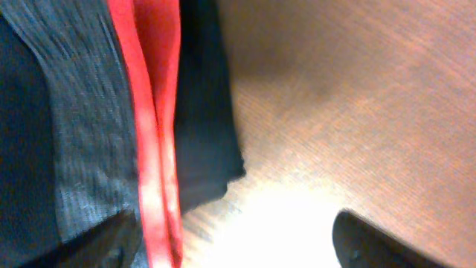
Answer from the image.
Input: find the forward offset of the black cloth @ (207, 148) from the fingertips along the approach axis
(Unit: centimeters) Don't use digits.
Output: Five centimetres.
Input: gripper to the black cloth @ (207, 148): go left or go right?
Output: Left.
